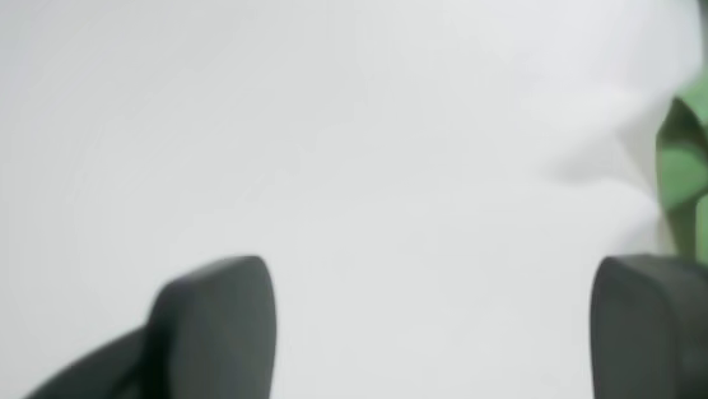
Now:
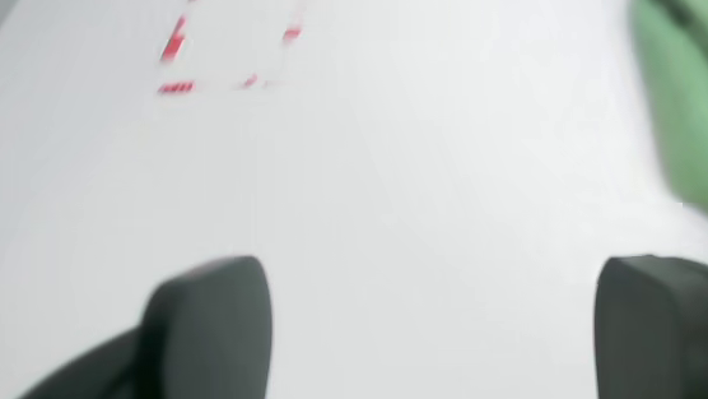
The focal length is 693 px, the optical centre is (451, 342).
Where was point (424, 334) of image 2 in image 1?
[383, 130]
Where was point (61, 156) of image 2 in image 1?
[8, 8]
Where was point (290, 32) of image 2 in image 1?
out of view
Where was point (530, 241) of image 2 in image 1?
[483, 31]
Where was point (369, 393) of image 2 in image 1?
[333, 189]
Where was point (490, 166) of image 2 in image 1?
out of view
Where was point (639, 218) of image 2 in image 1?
out of view
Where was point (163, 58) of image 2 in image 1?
out of view
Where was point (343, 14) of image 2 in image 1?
out of view
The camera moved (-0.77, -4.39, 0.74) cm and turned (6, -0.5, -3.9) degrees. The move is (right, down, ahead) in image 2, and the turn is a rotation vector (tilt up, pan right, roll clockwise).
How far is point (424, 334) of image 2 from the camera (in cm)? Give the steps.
Same point in image 1: (383, 130)
Lens distortion: small
Corrected for the turn = (383, 130) rotated by (-6, 0.5, 3.9) degrees = (403, 203)
Parallax in y = 203 - 334 = -131 px
Pixels from centre = 203 - 342 = -139 px
Depth = (focal length · move down - pixels from centre · move ahead) / parallax = (693 · (-4.39) - (-139) · 0.74) / (-131) = (-3042.27 - (-102.86)) / (-131) = -2939.41 / (-131) = 22.4 cm
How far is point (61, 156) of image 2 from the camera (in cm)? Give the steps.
Same point in image 1: (8, 8)
Lens distortion: small
Corrected for the turn = (8, 8) rotated by (-6, 0.5, 3.9) degrees = (56, 68)
Parallax in y = 68 - 156 = -88 px
Pixels from centre = 68 - 342 = -274 px
Depth = (focal length · move down - pixels from centre · move ahead) / parallax = (693 · (-4.39) - (-274) · 0.74) / (-88) = (-3042.27 - (-202.76)) / (-88) = -2839.51 / (-88) = 32.3 cm
